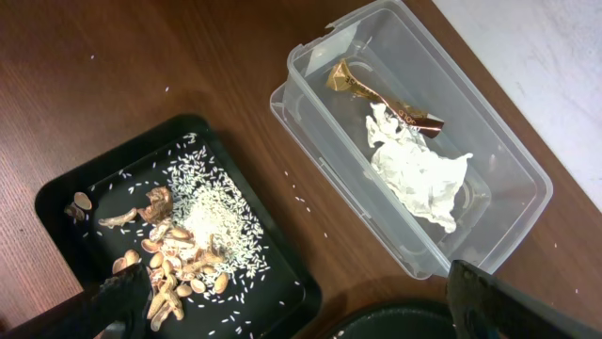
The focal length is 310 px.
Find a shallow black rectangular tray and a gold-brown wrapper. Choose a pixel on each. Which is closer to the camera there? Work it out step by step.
Shallow black rectangular tray: at (90, 252), depth ~ 32.6 cm
Gold-brown wrapper: at (341, 81), depth ~ 42.5 cm
Depths: 32.6 < 42.5
Closer: shallow black rectangular tray
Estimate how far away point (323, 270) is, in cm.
38.0
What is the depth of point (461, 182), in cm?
42.0
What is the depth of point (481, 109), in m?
0.380
